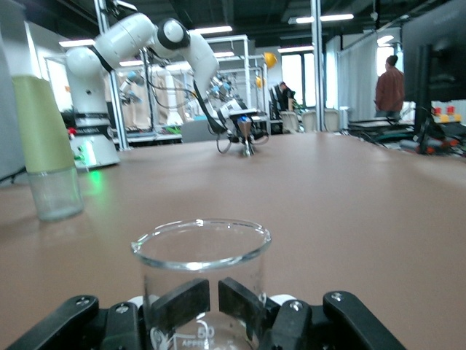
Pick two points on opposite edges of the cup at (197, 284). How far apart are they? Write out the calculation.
Actual size ~ 4.3 cm
Edges: (144, 284), (262, 284)
Size in the image = 262 - 144 = 118 px
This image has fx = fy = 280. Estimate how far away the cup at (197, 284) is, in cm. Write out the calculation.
Depth = focal length * actual size / size in the image = 280 * 4.3 / 118 = 10.2 cm
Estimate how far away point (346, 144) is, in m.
1.110
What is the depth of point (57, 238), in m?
0.402
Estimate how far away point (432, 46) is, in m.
0.952
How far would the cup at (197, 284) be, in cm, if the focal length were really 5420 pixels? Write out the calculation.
Depth = focal length * actual size / size in the image = 5420 * 4.3 / 118 = 197.5 cm
